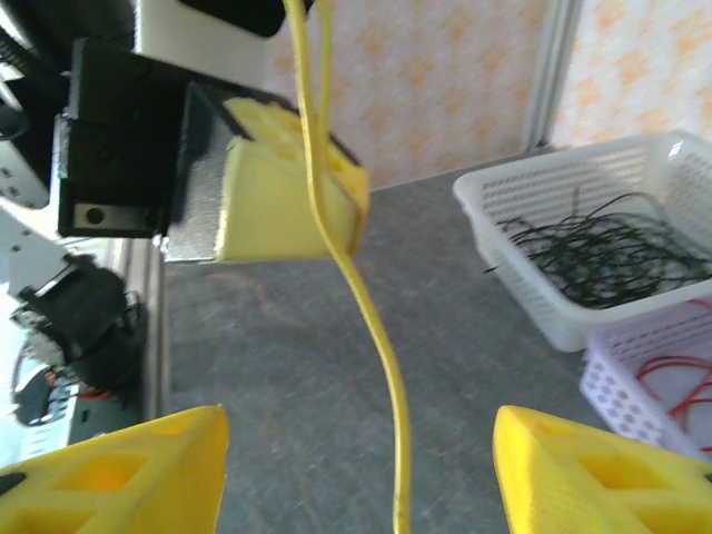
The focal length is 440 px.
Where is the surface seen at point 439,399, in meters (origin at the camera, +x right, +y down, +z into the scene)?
(0.080, 0.138, 0.438)

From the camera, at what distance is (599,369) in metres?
0.39

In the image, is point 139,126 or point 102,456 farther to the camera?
point 139,126

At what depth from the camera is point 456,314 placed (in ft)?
1.71

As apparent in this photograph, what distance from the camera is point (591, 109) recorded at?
2.428ft

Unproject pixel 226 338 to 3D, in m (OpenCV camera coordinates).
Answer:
(-0.160, 0.090, 0.520)

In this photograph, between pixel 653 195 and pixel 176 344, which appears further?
pixel 653 195

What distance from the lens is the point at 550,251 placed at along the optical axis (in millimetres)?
563

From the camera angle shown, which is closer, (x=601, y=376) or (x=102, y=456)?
(x=102, y=456)

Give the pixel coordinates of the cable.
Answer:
(388,366)

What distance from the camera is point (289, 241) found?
0.12m

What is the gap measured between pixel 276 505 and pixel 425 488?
13.0 cm

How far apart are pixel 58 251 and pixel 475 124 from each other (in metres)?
0.70

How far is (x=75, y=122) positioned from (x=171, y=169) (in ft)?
0.10

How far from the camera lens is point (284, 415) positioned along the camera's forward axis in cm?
43.8

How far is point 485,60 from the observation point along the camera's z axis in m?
0.74

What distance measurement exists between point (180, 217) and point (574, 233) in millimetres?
561

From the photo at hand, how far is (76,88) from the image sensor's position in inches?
5.22
